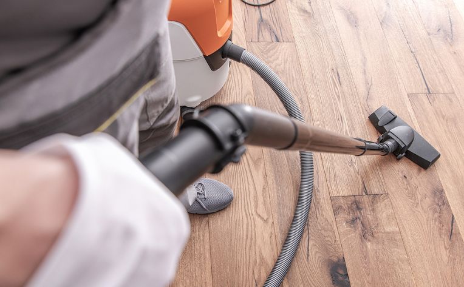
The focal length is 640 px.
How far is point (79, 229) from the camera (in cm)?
104.0
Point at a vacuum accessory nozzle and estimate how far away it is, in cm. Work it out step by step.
Location: (402, 138)
Edges: (372, 113), (432, 163)
Span in pixels = √((432 - 372)² + (163 - 113)²) = 78 px
Physical span ≈ 28.4 cm
Depth = focal length × physical span / span in pixels = 640 × 28.4 / 78 = 233.0 cm
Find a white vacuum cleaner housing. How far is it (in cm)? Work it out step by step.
Location: (193, 68)
Edges: (172, 21), (206, 99)
Span in pixels = √((206 - 172)² + (99 - 21)²) = 85 px
Physical span ≈ 29.6 cm
Depth = focal length × physical span / span in pixels = 640 × 29.6 / 85 = 222.9 cm
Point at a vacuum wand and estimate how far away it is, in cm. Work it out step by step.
Location: (252, 129)
Edges: (143, 158), (415, 131)
Span in pixels = √((415 - 143)² + (158 - 131)²) = 273 px
Physical span ≈ 55.2 cm
Depth = focal length × physical span / span in pixels = 640 × 55.2 / 273 = 129.4 cm
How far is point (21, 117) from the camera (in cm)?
123.3
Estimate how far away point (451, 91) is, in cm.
251.7
